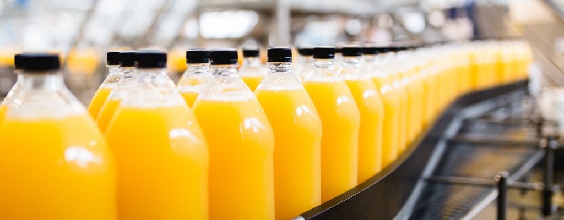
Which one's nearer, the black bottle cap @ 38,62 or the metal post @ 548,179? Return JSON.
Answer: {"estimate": "black bottle cap"}
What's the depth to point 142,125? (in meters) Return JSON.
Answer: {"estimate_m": 0.731}
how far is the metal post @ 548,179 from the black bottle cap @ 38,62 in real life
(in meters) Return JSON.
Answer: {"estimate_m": 1.146}
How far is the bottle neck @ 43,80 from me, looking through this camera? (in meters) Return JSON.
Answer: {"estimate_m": 0.696}
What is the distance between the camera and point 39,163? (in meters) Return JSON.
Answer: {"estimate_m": 0.672}
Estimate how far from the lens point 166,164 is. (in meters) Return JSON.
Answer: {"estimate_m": 0.724}
